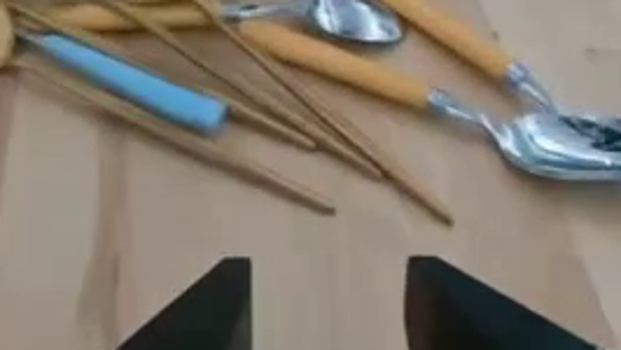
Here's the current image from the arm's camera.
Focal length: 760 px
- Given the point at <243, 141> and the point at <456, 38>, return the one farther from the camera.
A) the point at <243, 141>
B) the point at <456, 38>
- B
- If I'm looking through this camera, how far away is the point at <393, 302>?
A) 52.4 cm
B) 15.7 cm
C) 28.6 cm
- C
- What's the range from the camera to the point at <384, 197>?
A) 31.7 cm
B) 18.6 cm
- A
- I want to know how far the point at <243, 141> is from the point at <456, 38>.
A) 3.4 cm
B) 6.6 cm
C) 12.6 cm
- C
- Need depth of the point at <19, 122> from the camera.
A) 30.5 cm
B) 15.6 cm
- A
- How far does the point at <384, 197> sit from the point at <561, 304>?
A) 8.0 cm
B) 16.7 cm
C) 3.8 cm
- A
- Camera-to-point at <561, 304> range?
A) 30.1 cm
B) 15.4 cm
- A
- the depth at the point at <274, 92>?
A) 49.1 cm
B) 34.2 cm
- B
